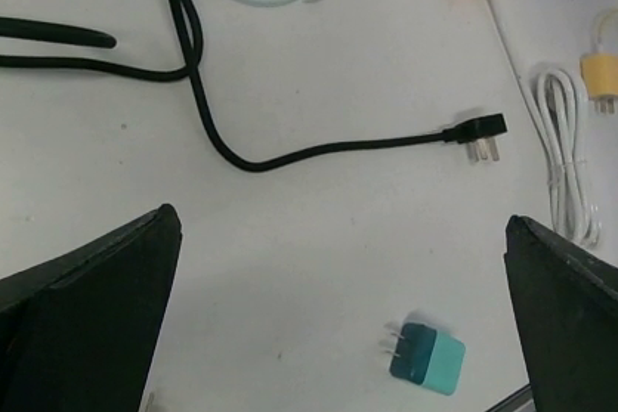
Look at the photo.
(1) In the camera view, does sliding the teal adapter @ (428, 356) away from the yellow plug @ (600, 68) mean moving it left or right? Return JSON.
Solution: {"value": "left"}
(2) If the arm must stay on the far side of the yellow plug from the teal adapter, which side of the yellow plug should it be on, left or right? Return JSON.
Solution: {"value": "right"}
